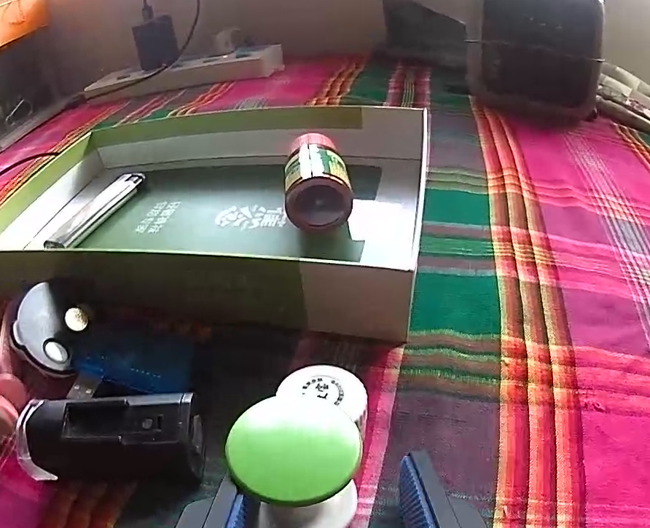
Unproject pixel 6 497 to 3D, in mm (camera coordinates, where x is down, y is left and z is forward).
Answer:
(80, 121, 120)

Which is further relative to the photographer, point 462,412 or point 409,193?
point 409,193

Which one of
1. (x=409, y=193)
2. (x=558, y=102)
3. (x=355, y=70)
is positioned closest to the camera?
(x=409, y=193)

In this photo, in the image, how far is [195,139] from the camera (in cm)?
29.1

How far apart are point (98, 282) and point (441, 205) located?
0.177 metres

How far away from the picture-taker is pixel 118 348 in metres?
0.156

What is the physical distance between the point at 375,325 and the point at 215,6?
56.2cm

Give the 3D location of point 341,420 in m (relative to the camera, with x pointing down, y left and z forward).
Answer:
(0.039, -0.004, 0.108)

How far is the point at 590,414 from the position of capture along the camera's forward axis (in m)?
0.132

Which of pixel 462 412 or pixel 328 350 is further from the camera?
pixel 328 350

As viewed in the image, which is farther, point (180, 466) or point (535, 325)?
point (535, 325)

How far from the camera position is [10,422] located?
134mm

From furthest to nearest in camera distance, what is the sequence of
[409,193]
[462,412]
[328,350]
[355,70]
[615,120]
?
[355,70] > [615,120] > [409,193] > [328,350] > [462,412]

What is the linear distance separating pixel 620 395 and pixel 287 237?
0.539 feet

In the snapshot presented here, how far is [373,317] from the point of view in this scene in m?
0.160

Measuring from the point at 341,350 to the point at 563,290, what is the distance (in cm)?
10.5

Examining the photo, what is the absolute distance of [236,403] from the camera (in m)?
0.149

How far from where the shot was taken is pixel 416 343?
6.45 inches

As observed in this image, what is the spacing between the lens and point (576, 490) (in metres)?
0.111

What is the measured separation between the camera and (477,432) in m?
0.132

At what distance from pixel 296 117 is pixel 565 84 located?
0.762 ft

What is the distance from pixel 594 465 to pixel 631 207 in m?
0.194

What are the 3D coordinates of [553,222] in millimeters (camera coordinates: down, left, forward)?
(-27, -124, 224)
